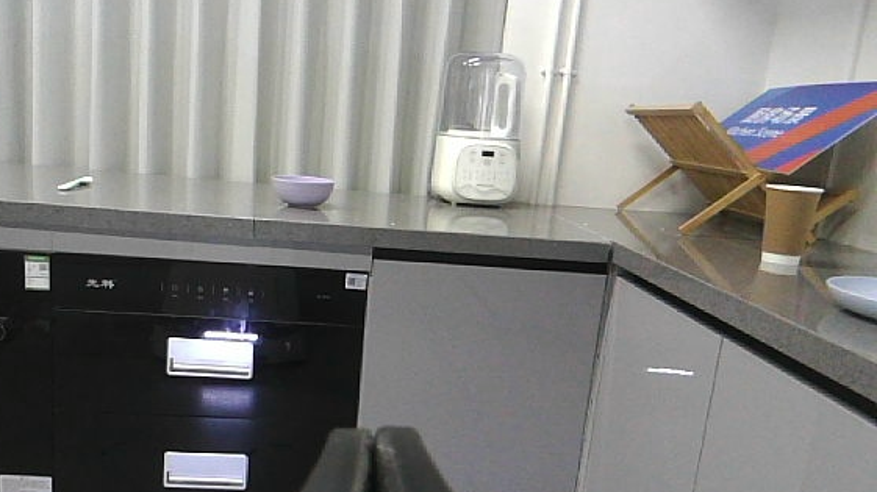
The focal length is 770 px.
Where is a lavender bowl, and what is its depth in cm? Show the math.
Pixel: (302, 188)
Opposite edges: (277, 192), (332, 192)
Size in pixels = 332 − 277 = 55 px
Physical size ≈ 11.3 cm
Depth = focal length × physical size / size in pixels = 770 × 11.3 / 55 = 158.2 cm
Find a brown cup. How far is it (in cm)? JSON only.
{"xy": [790, 227], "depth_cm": 134.2}
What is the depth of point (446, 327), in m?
1.521
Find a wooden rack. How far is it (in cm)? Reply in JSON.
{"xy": [698, 160], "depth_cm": 185.5}
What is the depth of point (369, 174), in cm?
210.2
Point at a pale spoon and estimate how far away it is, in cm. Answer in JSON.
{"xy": [74, 183], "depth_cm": 166.9}
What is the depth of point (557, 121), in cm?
204.7
